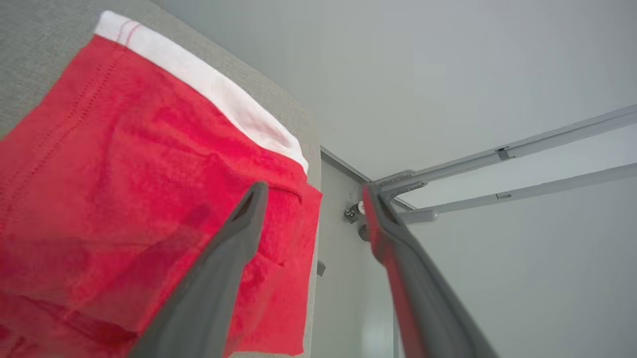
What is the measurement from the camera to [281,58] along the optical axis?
55.4cm

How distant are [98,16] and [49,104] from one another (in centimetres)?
8.5

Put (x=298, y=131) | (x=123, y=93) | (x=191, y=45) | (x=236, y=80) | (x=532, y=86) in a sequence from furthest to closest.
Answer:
(x=532, y=86)
(x=298, y=131)
(x=236, y=80)
(x=191, y=45)
(x=123, y=93)

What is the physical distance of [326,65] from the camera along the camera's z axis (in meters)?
0.563

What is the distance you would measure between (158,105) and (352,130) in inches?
24.60

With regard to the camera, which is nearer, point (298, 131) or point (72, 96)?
point (72, 96)

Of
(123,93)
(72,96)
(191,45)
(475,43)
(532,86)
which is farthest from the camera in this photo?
(532,86)

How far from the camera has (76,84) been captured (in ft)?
0.500

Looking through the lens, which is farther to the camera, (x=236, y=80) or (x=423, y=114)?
(x=423, y=114)

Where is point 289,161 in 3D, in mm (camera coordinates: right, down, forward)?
(-29, -16, 261)

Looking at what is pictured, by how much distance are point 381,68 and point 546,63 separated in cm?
34.7

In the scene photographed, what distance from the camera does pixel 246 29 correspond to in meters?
0.499

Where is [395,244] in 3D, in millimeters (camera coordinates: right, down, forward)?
(25, 21, 75)

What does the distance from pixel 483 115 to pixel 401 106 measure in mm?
220

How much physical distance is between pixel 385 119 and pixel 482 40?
0.926ft

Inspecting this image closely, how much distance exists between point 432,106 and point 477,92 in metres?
0.102

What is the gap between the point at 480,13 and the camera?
42.6 cm

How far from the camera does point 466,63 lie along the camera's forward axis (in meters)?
0.520

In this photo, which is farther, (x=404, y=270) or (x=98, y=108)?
(x=98, y=108)

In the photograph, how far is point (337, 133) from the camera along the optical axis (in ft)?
2.512

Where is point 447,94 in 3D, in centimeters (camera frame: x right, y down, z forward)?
(32.3, -20.5, 59.3)

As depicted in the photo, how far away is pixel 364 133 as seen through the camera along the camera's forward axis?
75.4 cm

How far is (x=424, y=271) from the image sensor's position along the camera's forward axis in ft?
0.217
